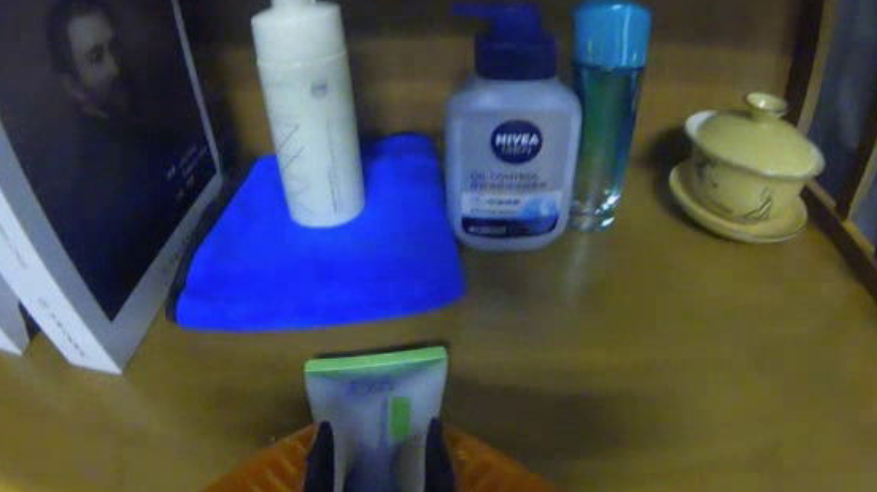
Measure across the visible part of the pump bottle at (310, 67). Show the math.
Real size ≈ 4.2 cm
Opposite edges: (259, 76), (349, 62)
Size in pixels = √((349 − 259)² + (76 − 62)²) = 91 px
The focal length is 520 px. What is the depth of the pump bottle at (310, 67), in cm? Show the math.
Distance from the camera = focal length × real size ÷ size in pixels = 520 × 4.2 ÷ 91 = 24.0 cm
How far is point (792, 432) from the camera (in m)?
0.151
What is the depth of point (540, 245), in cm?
26.2
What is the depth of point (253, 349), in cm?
22.4
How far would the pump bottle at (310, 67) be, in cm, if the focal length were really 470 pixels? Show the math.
Distance from the camera = focal length × real size ÷ size in pixels = 470 × 4.2 ÷ 91 = 21.7 cm
